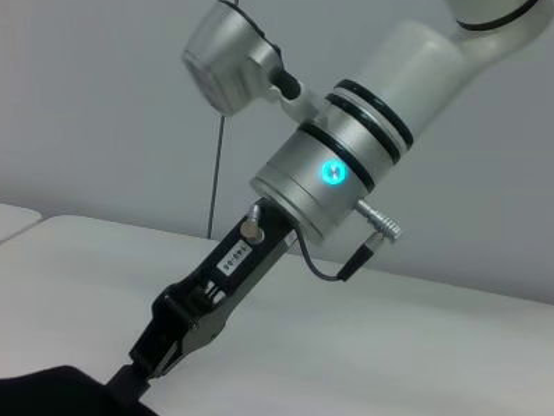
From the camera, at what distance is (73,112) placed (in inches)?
33.23

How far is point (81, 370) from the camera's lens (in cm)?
50.8

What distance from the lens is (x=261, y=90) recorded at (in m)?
0.479

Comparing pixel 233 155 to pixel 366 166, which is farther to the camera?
pixel 233 155

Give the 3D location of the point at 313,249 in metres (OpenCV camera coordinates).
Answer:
(0.035, 0.040, 0.838)

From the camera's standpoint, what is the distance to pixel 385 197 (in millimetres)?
822

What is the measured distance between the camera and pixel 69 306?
2.081 ft

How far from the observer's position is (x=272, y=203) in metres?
0.465

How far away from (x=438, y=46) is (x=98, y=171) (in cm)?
46.8

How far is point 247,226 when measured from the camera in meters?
0.459

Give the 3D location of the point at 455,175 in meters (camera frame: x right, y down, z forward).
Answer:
(0.167, -0.031, 0.809)

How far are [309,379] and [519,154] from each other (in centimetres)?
34.2

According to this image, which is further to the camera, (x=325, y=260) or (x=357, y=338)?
(x=325, y=260)

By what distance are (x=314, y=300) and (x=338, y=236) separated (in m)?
0.129

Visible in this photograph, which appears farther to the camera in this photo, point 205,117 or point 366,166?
point 205,117

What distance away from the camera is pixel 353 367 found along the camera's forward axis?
602 mm

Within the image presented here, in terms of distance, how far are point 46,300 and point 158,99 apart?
0.265m

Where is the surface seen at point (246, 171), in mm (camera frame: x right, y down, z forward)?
(-30, -36, 835)

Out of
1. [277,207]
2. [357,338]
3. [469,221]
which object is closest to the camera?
[277,207]

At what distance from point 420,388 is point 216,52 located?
27.4cm

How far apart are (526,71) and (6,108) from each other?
1.658ft

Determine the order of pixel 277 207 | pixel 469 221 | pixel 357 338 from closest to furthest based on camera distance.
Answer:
pixel 277 207 < pixel 357 338 < pixel 469 221

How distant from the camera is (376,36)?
78.5cm
